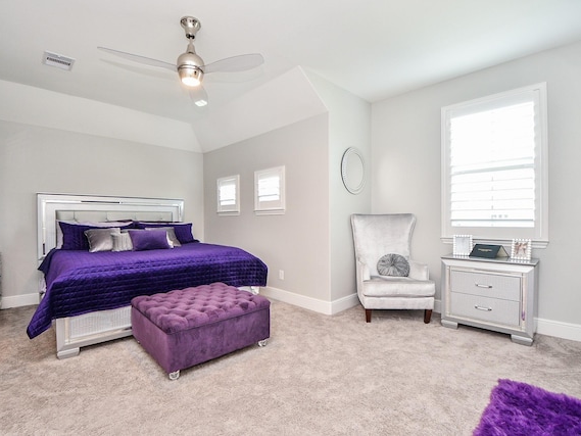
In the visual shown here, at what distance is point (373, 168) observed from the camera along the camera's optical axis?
4175 millimetres

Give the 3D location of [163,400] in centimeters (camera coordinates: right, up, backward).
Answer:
(-79, -113, -179)

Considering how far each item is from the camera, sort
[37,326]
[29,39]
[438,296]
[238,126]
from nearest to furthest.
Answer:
[37,326] < [29,39] < [438,296] < [238,126]

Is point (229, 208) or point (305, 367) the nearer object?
point (305, 367)

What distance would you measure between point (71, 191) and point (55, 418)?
131 inches

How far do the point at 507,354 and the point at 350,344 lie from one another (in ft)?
4.10

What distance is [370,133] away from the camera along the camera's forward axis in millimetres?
4180

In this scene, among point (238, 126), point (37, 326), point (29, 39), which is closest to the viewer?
point (37, 326)

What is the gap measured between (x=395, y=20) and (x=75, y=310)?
11.4 ft

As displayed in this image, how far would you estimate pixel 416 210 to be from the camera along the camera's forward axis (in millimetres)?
3790

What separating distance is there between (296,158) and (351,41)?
4.74 ft

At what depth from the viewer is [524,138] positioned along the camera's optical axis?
301cm

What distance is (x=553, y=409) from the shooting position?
1.77 metres

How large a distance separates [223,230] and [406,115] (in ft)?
10.7

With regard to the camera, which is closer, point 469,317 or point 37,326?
point 37,326

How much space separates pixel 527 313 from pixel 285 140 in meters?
3.09

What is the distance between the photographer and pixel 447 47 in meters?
2.82

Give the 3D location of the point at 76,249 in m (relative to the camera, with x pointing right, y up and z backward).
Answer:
(-2.63, -0.39, -3.46)

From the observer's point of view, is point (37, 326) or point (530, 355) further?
point (530, 355)

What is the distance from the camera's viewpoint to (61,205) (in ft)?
12.8

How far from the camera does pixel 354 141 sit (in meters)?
3.86

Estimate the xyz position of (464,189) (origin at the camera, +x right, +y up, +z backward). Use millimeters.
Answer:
(1921, 320, -3363)

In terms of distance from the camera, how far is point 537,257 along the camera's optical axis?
9.75 feet
